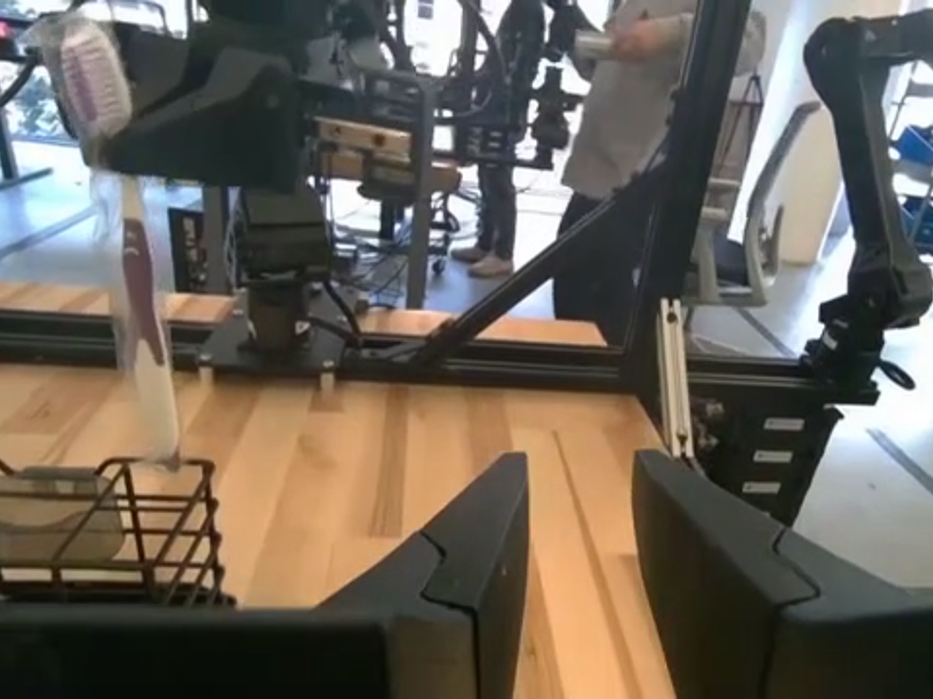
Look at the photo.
1. What's the distance from my viewpoint to the packaged toothbrush at column 72, row 39, in centimetres? Just the number.
20.4
2. Compute the up-down displacement of the packaged toothbrush at column 72, row 39 from the gripper's pointing axis in the tool frame. [centimetres] Just the number. Positive means down.
-8.3
3. Relative to the gripper, is the packaged toothbrush at column 72, row 39 on the left?
yes
